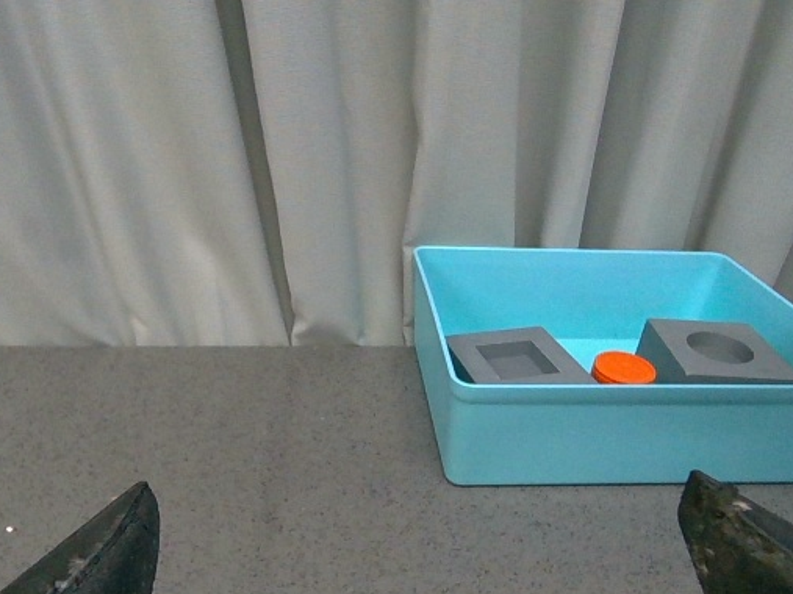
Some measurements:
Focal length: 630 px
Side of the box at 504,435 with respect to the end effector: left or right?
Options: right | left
right
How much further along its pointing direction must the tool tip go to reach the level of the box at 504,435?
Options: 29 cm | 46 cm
29 cm
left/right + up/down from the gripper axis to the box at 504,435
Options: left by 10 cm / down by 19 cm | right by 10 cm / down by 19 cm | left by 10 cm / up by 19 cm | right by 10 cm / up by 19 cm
right by 10 cm / down by 19 cm
